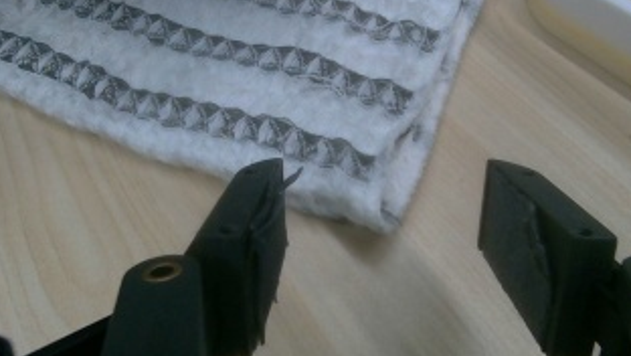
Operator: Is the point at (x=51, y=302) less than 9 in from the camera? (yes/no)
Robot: Yes.
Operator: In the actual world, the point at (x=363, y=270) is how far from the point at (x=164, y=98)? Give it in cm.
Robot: approx 9.9 cm
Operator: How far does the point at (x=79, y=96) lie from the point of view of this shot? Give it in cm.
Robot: I'd say 17.3 cm.
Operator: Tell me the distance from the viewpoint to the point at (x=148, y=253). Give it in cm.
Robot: I'd say 14.3 cm.
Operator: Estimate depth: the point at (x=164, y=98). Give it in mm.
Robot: The camera is 170 mm from the point at (x=164, y=98).
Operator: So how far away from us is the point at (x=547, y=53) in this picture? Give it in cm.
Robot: Roughly 17.1 cm.
